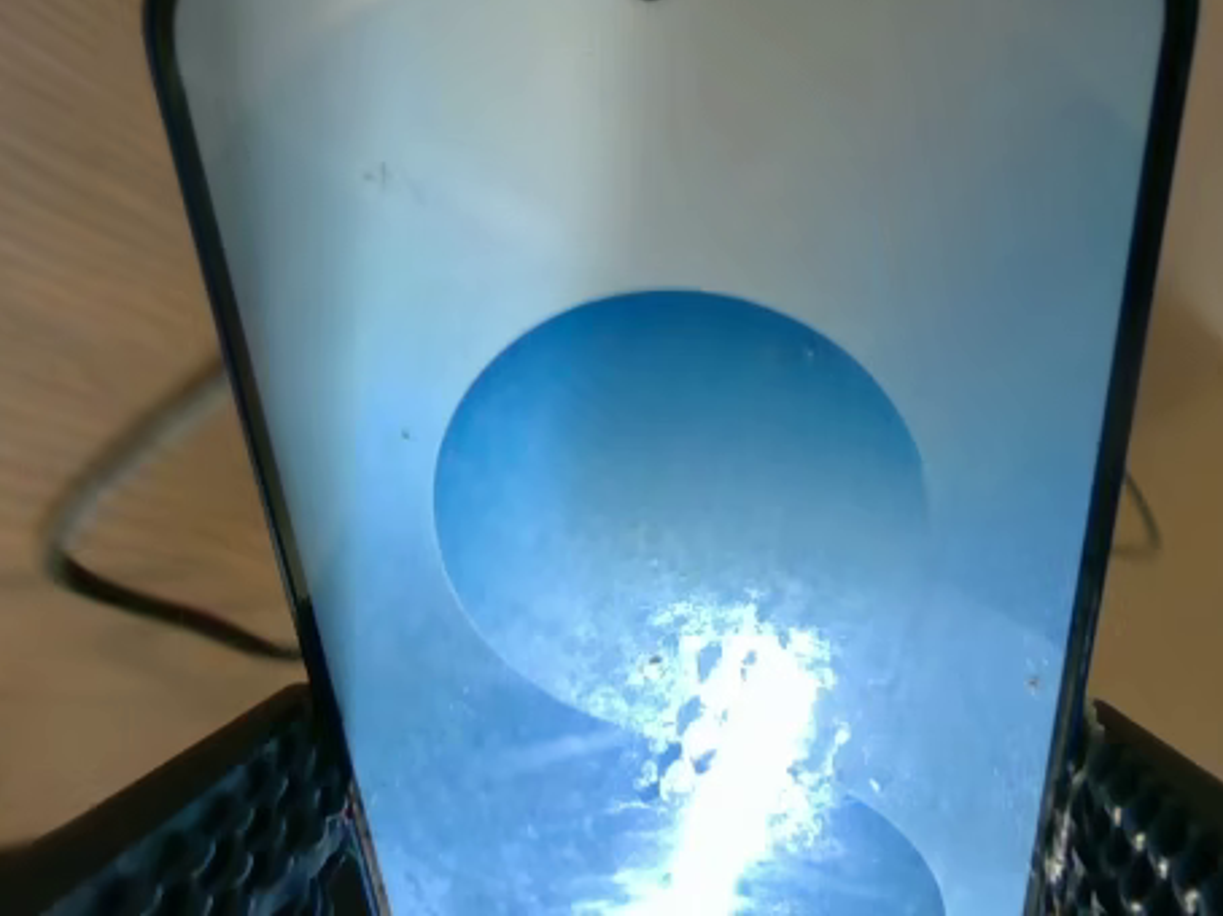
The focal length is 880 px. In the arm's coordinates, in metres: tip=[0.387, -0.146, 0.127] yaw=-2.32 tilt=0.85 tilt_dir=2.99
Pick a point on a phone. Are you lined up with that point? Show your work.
Phone: at (680, 216)
Spot straight below the gripper: (699, 741)
Offset right in the picture ~ 0.017 m (as if seen from straight overhead; perspective puts the point's pixel left of the landing spot)
Offset up in the picture ~ 0.045 m
Picture right, in the arm's axes = (cos(yaw), sin(yaw)) = (cos(-2.32), sin(-2.32)) = (-0.681, -0.732)
Picture up, in the arm's axes = (-sin(yaw), cos(yaw)) = (0.732, -0.681)
Move = offset right * picture right + offset up * picture up = 0.017 * (-0.681, -0.732) + 0.045 * (0.732, -0.681) = (0.021, -0.043) m
Goal = tip + move = (0.387, -0.146) + (0.021, -0.043) = (0.408, -0.189) m
Distance to move = sqrt(0.021**2 + (-0.043)**2) = 0.048 m
Lined up (within 0.02 m)? 0.048 >= 0.02, so no
